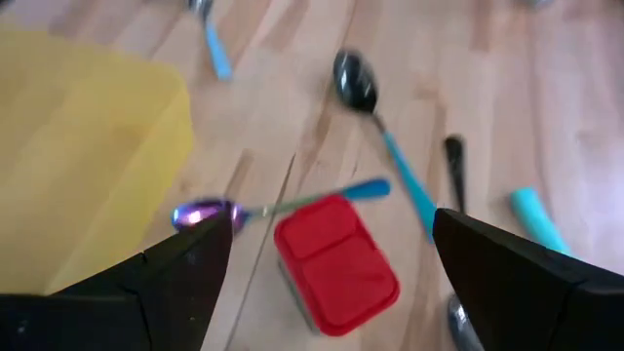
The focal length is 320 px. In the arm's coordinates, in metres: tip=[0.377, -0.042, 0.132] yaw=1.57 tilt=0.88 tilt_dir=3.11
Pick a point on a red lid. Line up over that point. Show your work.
Red lid: pixel (343, 276)
Spot straight below the gripper: (327, 269)
Gap right in the picture ≈ 0.008 m
Gap up in the picture ≈ -0.003 m
Picture right, in the arm's axes = (cos(yaw), sin(yaw)) = (cos(1.57), sin(1.57)) = (0.001, 1.000)
Picture up, in the arm's axes = (-sin(yaw), cos(yaw)) = (-1.000, 0.001)
Move = gap right · picture right + gap up · picture up = 0.008 · (0.001, 1.000) + (-0.003) · (-1.000, 0.001) = (0.003, 0.008) m
New position = tip + move = (0.377, -0.042) + (0.003, 0.008) = (0.380, -0.034) m
Distance to move = √(0.003² + 0.008²) = 0.009 m
Lined up before the move (within 0.02 m)? 0.009 < 0.02, so yes
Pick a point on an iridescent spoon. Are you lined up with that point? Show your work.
Iridescent spoon: pixel (193, 211)
Spot straight below the gripper: (327, 269)
Gap right in the picture ≈ -0.093 m
Gap up in the picture ≈ 0.056 m
Picture right, in the arm's axes = (cos(yaw), sin(yaw)) = (cos(1.57), sin(1.57)) = (0.001, 1.000)
Picture up, in the arm's axes = (-sin(yaw), cos(yaw)) = (-1.000, 0.001)
Move = gap right · picture right + gap up · picture up = -0.093 · (0.001, 1.000) + 0.056 · (-1.000, 0.001) = (-0.056, -0.093) m
New position = tip + move = (0.377, -0.042) + (-0.056, -0.093) = (0.321, -0.135) m
Distance to move = √((-0.056)² + (-0.093)²) = 0.109 m
Lined up (within 0.02 m)? 0.109 ≥ 0.02, so no
